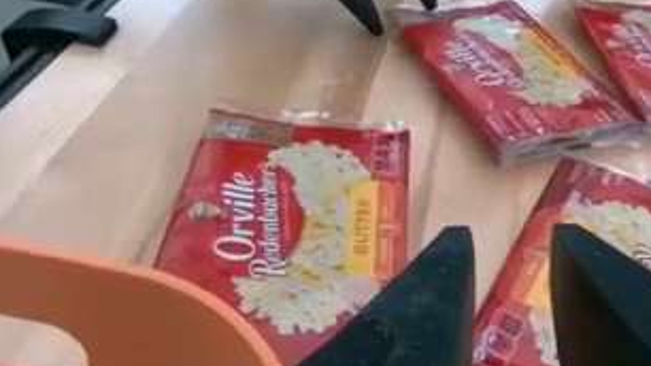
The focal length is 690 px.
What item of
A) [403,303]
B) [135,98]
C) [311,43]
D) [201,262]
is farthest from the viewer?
[311,43]

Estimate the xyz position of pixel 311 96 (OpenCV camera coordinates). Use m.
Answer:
(-0.007, -0.051, 0.412)

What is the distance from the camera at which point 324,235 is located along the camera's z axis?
1.029 feet

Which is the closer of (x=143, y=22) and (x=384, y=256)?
(x=384, y=256)

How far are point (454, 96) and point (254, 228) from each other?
6.09 inches

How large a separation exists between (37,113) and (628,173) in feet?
1.046

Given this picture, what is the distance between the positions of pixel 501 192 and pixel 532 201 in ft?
0.057

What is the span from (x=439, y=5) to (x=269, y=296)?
0.976ft

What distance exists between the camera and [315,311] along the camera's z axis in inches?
11.14

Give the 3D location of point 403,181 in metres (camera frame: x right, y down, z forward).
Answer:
(0.040, -0.001, 0.344)

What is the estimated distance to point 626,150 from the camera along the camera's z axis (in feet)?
1.258

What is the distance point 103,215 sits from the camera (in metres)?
0.339

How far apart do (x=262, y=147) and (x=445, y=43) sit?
155 mm

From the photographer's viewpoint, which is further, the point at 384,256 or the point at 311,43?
the point at 311,43

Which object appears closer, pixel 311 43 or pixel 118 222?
pixel 118 222

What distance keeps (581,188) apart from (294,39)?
215 millimetres

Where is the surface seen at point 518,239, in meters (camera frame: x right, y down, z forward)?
(0.091, 0.027, 0.317)

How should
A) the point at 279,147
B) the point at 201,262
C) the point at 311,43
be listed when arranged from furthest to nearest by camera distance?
the point at 311,43
the point at 279,147
the point at 201,262

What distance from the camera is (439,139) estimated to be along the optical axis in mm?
385

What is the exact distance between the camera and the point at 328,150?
359mm

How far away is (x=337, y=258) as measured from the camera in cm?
30.4

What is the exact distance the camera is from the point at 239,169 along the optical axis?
0.343 m

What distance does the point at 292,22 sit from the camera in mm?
474
